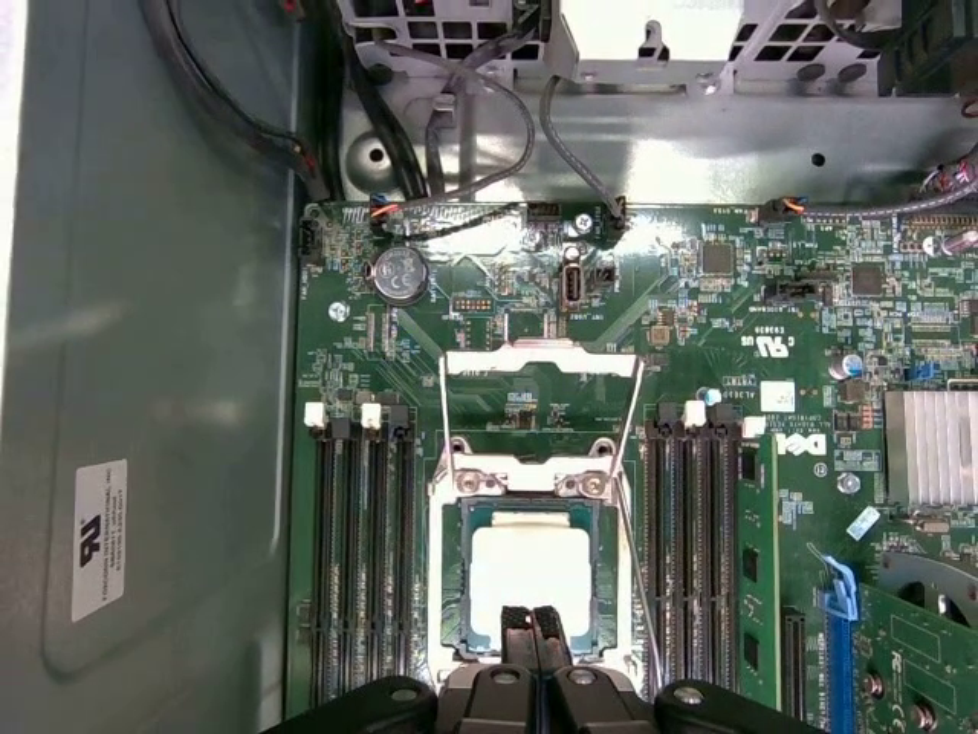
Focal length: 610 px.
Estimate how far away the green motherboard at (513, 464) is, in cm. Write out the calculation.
True size ≈ 22.6 cm
Opposite edges: (292, 461), (890, 471)
Apparent size = √((890 - 292)² + (471 - 461)²) = 598 px
Depth = focal length × true size / apparent size = 610 × 22.6 / 598 = 23.1 cm
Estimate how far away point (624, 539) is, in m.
0.223
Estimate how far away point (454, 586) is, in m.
0.224
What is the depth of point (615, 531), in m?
0.223
